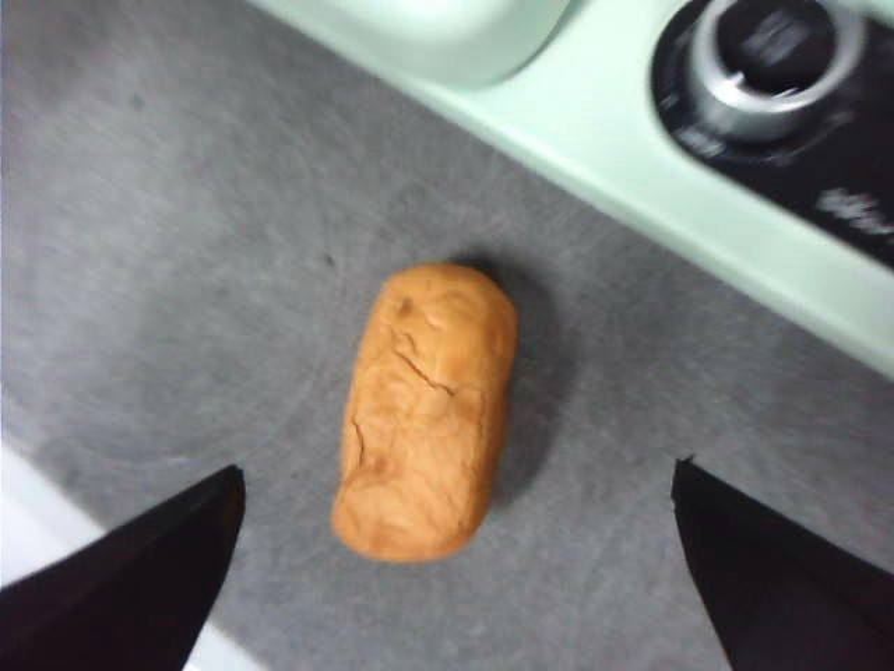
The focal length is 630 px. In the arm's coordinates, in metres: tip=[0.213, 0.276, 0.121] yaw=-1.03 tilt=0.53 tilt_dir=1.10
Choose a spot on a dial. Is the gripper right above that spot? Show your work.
Dial: pixel (764, 56)
Where the gripper would land: (544, 440)
Error right in the image ≈ 0.059 m
Error up in the image ≈ 0.091 m
Image right, in the arm's axes = (cos(yaw), sin(yaw)) = (cos(-1.03), sin(-1.03)) = (0.515, -0.857)
Image up, in the arm's axes = (-sin(yaw), cos(yaw)) = (0.857, 0.515)
Move = error right × image right + error up × image up = 0.059 × (0.515, -0.857) + 0.091 × (0.857, 0.515) = (0.108, -0.004) m
Goal = tip + move = (0.213, 0.276) + (0.108, -0.004) = (0.321, 0.272) m
Length of the move = √(0.108² + (-0.004)²) = 0.108 m
Lined up (within 0.02 m)? 0.108 ≥ 0.02, so no
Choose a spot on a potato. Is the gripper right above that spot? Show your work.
Potato: pixel (426, 408)
Where the gripper would land: (544, 440)
Error right in the image ≈ -0.026 m
Error up in the image ≈ 0.012 m
Image right, in the arm's axes = (cos(yaw), sin(yaw)) = (cos(-1.03), sin(-1.03)) = (0.515, -0.857)
Image up, in the arm's axes = (-sin(yaw), cos(yaw)) = (0.857, 0.515)
Move = error right × image right + error up × image up = -0.026 × (0.515, -0.857) + 0.012 × (0.857, 0.515) = (-0.003, 0.028) m
Goal = tip + move = (0.213, 0.276) + (-0.003, 0.028) = (0.210, 0.304) m
Length of the move = √((-0.003)² + 0.028²) = 0.028 m
Lined up (within 0.02 m)? 0.028 ≥ 0.02, so no
